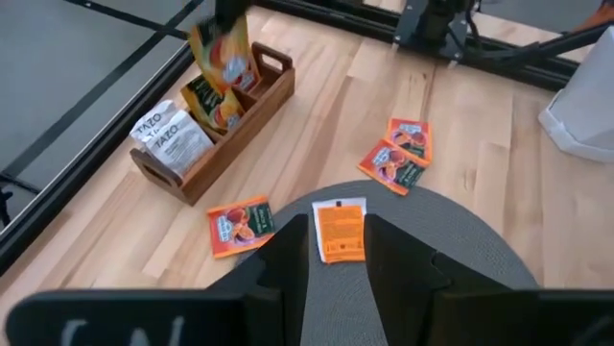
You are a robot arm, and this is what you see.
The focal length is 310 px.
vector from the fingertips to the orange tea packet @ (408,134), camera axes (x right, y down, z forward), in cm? (13.8, -8.1, 35.5)
